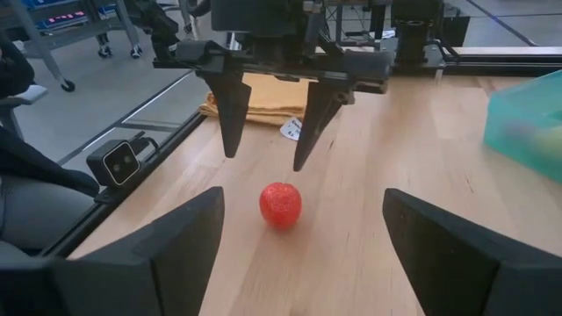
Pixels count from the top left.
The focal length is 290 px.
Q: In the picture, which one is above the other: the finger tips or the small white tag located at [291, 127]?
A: the small white tag located at [291, 127]
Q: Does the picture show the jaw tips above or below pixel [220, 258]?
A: above
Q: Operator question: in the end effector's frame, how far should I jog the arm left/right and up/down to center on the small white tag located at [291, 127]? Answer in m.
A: right by 0.007, then down by 0.060
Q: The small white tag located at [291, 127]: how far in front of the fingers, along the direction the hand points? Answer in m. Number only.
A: 0.331
